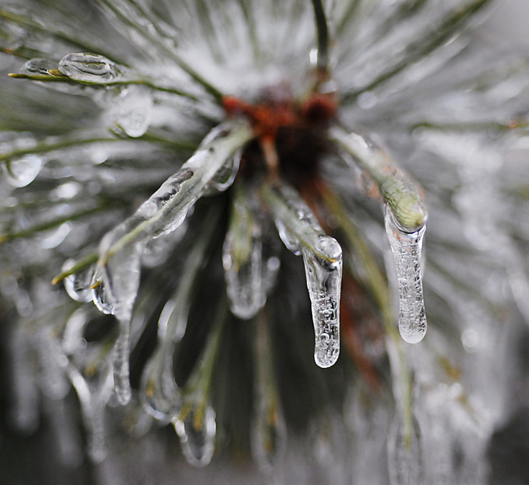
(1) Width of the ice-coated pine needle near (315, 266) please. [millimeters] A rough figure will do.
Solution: Approximately 6 millimetres
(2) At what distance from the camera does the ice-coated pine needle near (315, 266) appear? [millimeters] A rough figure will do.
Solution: Approximately 123 millimetres
